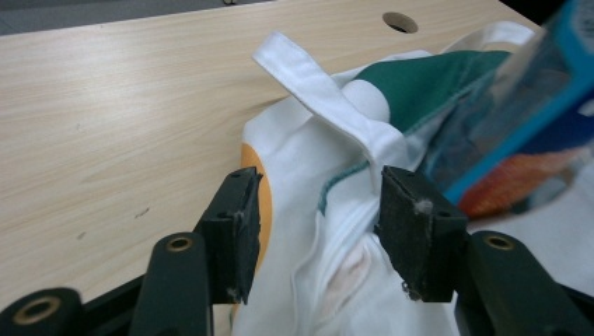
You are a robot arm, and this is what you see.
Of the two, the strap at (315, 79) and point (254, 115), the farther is point (254, 115).
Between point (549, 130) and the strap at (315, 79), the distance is 0.105 meters.
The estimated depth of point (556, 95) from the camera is 0.099 meters.
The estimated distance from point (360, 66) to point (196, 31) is 0.170 meters.
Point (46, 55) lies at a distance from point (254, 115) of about 0.176 meters.
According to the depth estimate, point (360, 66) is 0.319 meters from the camera.
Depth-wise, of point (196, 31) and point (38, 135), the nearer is point (38, 135).
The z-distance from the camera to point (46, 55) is 0.246 meters.
